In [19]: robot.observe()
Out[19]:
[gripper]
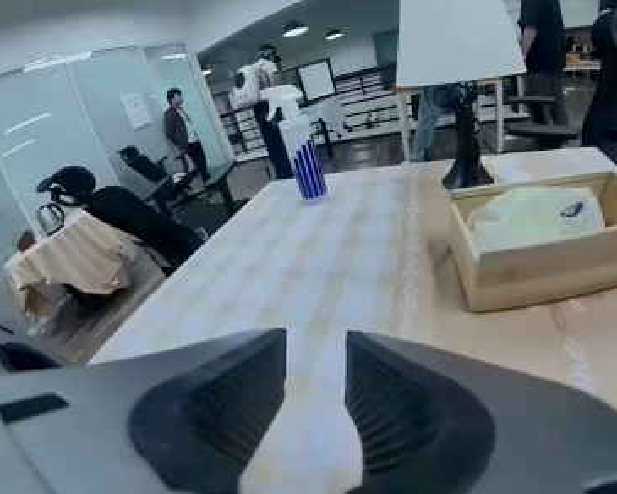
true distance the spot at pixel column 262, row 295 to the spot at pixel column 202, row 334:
3.7 inches
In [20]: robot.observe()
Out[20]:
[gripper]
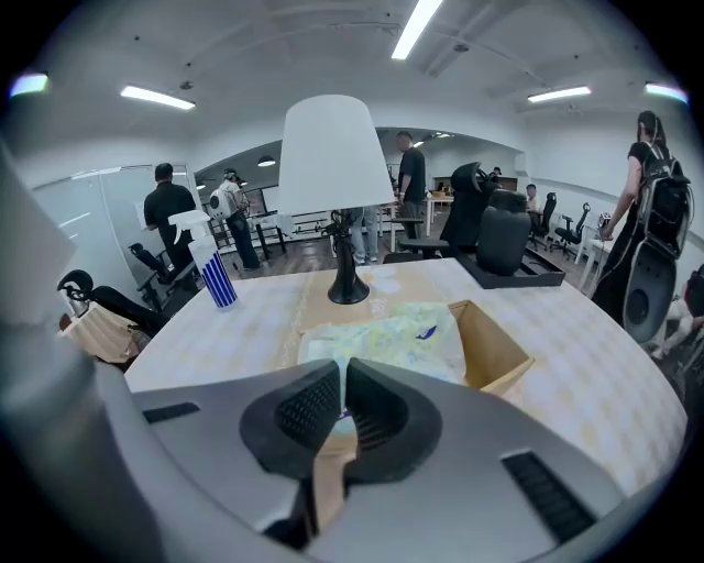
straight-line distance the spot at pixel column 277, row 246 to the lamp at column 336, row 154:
130.1 inches
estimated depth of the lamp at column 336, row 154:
8.4 inches
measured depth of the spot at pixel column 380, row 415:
2.8 inches
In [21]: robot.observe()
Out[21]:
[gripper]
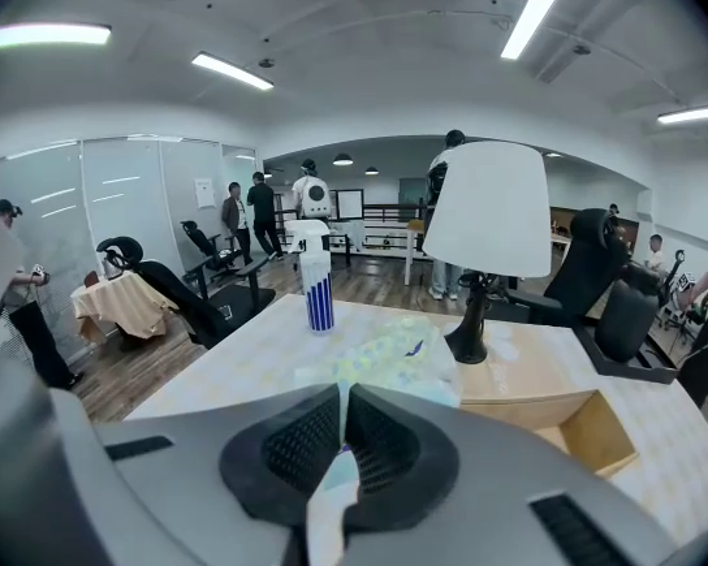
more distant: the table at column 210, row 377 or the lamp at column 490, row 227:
the table
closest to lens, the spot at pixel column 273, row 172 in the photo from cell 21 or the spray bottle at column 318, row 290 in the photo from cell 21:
the spray bottle at column 318, row 290 in the photo from cell 21
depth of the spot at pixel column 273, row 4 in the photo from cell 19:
92.8 inches
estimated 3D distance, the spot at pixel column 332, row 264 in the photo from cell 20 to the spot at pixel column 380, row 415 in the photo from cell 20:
85.1 inches
